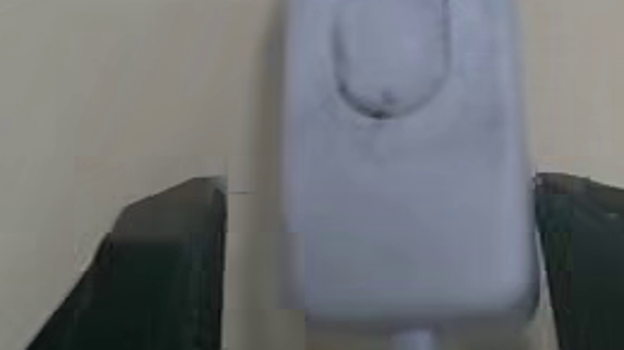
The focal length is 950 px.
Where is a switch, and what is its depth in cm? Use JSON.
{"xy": [404, 94], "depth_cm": 9.7}
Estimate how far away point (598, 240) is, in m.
0.084
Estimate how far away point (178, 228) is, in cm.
8.8
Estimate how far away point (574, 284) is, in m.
0.087
